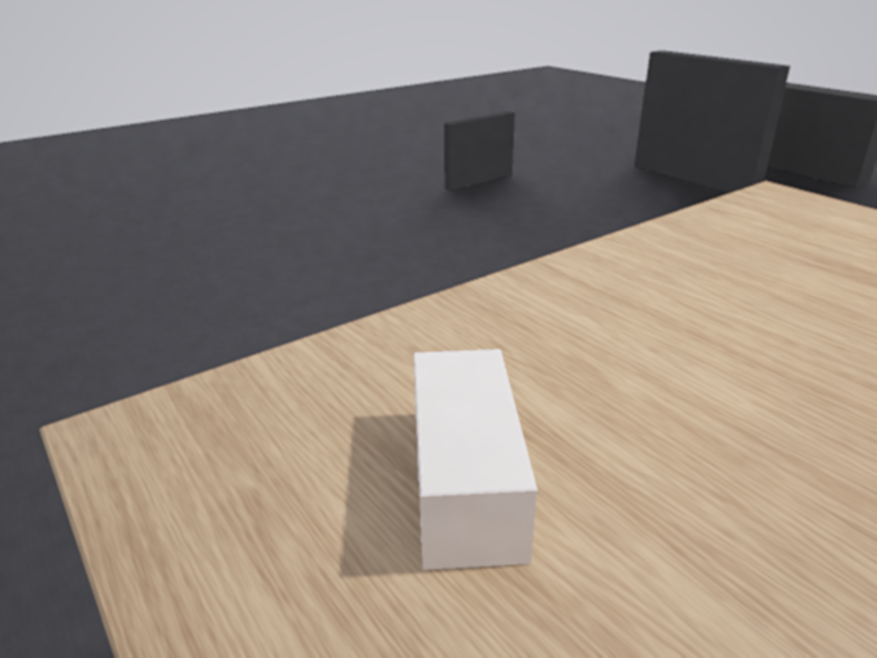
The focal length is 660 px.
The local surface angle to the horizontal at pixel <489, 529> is 90°.
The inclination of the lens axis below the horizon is 30°.
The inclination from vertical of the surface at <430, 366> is 90°.
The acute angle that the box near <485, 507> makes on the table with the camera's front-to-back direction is 3°.
